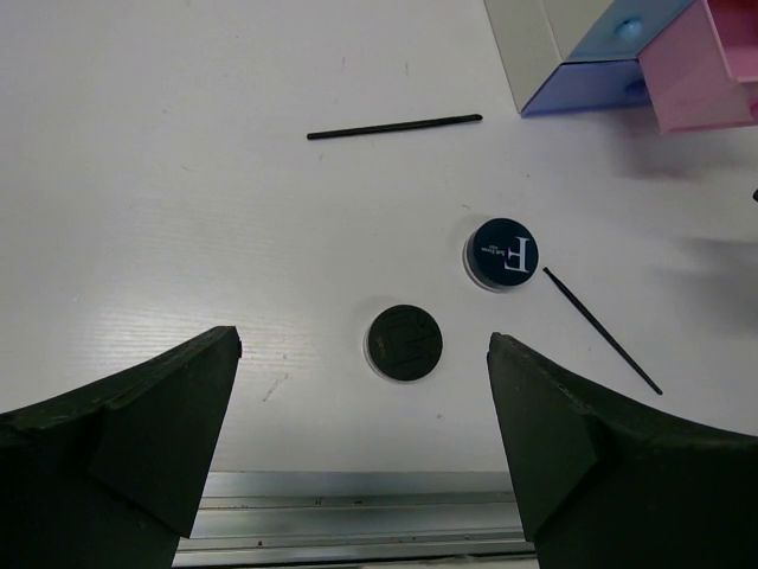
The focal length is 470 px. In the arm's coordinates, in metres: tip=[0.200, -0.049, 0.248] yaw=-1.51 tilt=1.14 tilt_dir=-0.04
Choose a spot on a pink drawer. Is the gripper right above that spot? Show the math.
Pink drawer: pixel (701, 62)
Where the gripper would land: (309, 379)
Error right in the picture ≈ 0.283 m
Error up in the picture ≈ 0.241 m
Picture right, in the arm's axes = (cos(yaw), sin(yaw)) = (cos(-1.51), sin(-1.51)) = (0.061, -0.998)
Picture up, in the arm's axes = (-sin(yaw), cos(yaw)) = (0.998, 0.061)
Move = error right · picture right + error up · picture up = 0.283 · (0.061, -0.998) + 0.241 · (0.998, 0.061) = (0.258, -0.268) m
New position = tip + move = (0.200, -0.049) + (0.258, -0.268) = (0.458, -0.317) m
Distance to move = √(0.258² + (-0.268)²) = 0.372 m
Lined up (within 0.02 m)? 0.372 ≥ 0.02, so no
